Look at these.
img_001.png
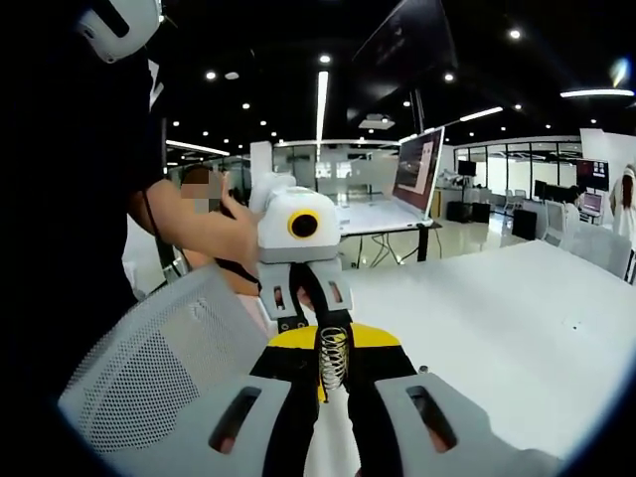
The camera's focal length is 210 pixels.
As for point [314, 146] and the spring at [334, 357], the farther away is point [314, 146].
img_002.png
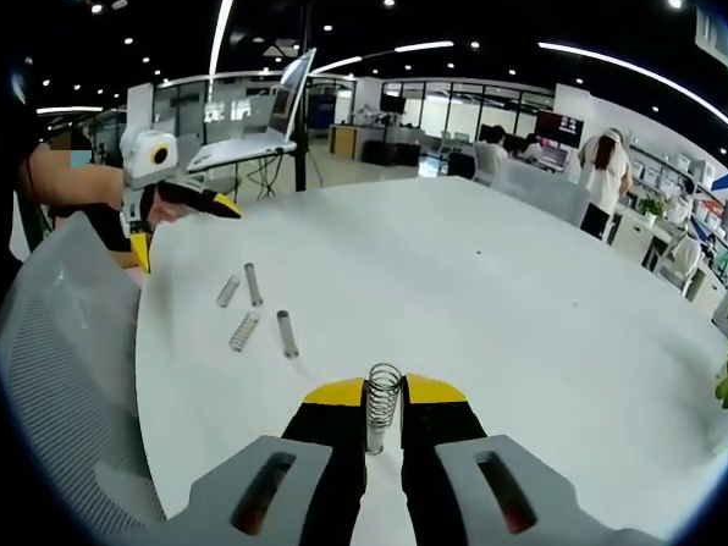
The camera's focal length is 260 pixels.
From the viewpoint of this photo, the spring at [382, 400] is 0.11 metres away.
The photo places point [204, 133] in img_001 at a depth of 4.26 metres.
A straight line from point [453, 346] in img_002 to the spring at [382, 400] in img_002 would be 0.20 metres long.
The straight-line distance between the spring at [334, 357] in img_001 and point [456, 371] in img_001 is 0.26 metres.
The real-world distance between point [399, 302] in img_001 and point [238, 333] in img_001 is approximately 0.33 metres.
